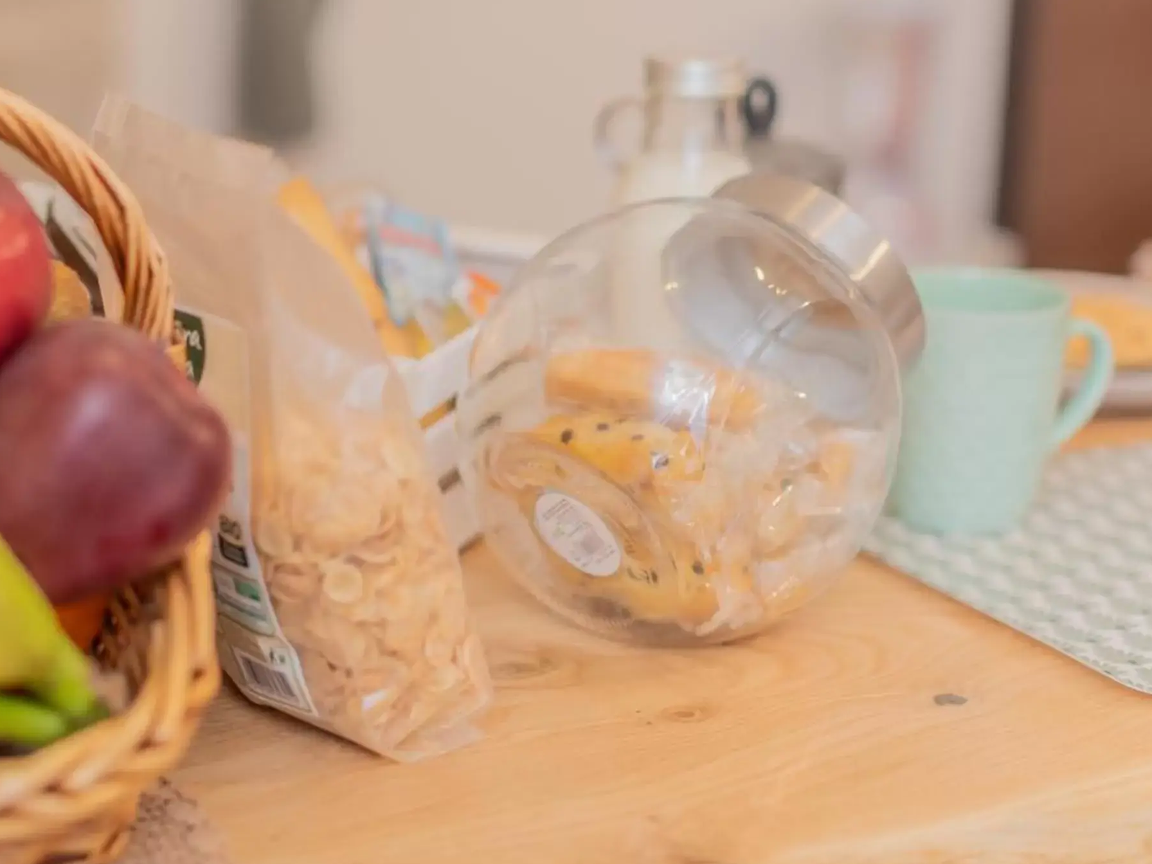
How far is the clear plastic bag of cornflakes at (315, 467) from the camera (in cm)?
60.3
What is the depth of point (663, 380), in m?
0.70
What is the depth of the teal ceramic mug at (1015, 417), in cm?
83.5
